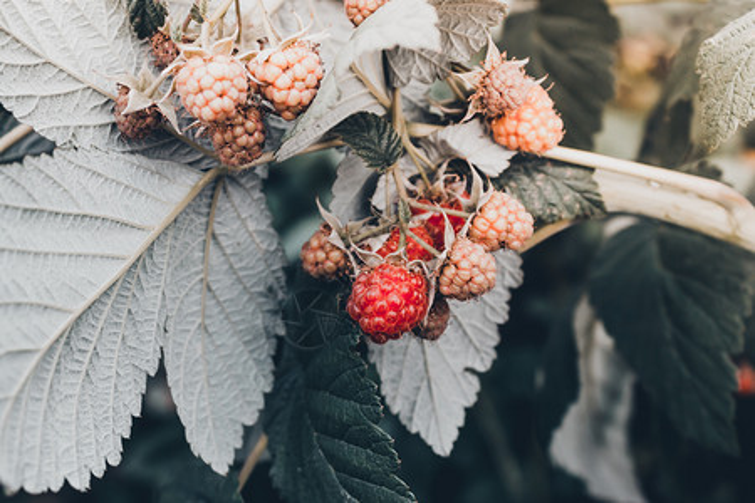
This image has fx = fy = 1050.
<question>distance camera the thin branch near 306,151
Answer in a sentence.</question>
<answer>The estimated depth of the thin branch near 306,151 from the camera is 25.0 centimetres.</answer>
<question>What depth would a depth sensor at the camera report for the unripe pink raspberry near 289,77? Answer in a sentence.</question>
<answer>The range from the camera to the unripe pink raspberry near 289,77 is 21.9 centimetres.</answer>
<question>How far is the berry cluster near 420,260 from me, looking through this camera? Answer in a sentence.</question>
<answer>The picture puts the berry cluster near 420,260 at a depth of 23.2 centimetres.</answer>
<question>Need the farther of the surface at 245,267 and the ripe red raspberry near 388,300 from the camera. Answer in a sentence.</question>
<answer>Between the surface at 245,267 and the ripe red raspberry near 388,300, the one lying at greater depth is the surface at 245,267.</answer>
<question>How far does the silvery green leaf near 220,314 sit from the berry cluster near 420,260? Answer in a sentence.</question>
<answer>The vector from the berry cluster near 420,260 to the silvery green leaf near 220,314 has a length of 5.6 centimetres.</answer>
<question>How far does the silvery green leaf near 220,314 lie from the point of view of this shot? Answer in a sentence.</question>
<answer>From the viewpoint of this photo, the silvery green leaf near 220,314 is 25.7 centimetres away.</answer>
